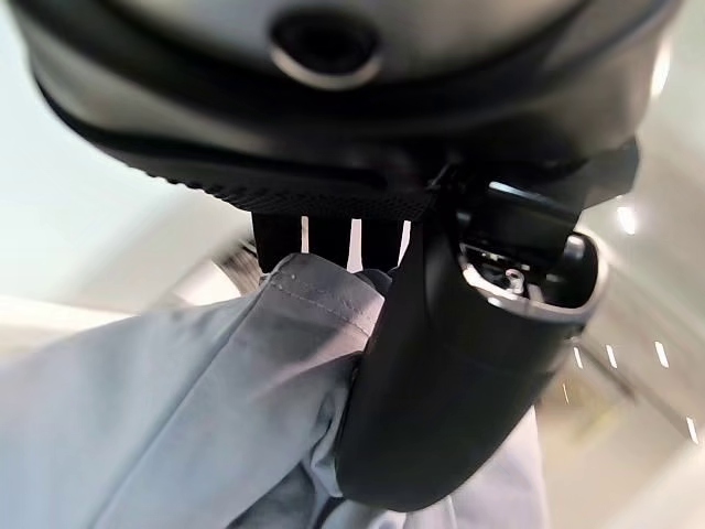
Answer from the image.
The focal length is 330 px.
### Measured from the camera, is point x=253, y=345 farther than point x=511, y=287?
Yep

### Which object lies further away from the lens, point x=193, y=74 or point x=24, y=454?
Point x=24, y=454

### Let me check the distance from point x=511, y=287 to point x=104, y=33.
Roughly 2.9 inches

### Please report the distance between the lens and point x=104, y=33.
Roughly 1.7 inches

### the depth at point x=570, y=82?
Roughly 1.9 inches

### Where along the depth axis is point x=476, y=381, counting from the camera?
Roughly 2.8 inches

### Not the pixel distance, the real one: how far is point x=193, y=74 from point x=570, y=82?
Roughly 2.1 inches

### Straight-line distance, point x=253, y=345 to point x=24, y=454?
Roughly 3.1 inches

